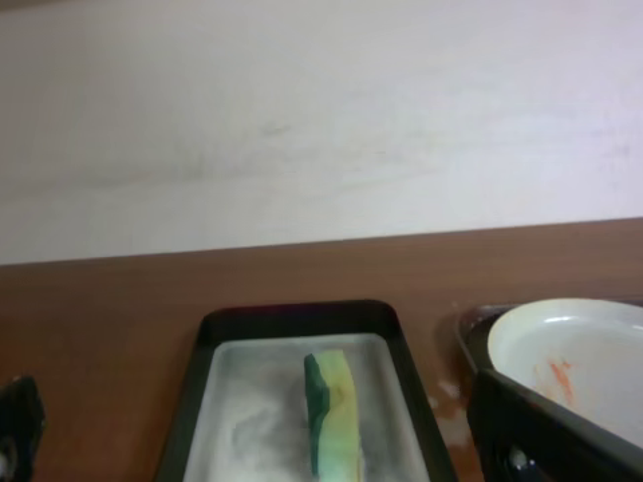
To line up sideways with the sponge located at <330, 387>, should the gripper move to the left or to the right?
Right
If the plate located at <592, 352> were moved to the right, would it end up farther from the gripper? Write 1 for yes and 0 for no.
1
